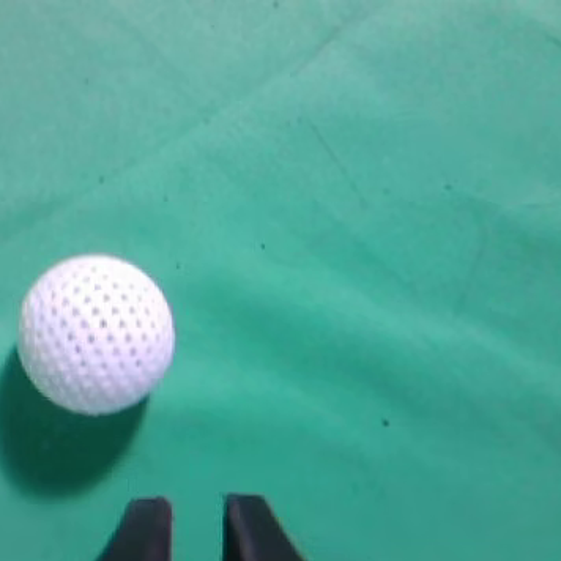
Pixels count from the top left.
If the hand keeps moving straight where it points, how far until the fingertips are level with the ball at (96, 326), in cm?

7.1 centimeters.

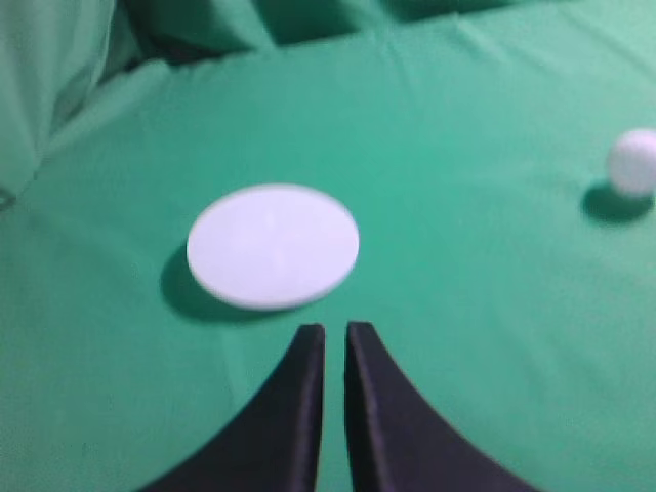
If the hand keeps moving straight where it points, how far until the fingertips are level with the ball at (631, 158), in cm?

22.5 centimeters.

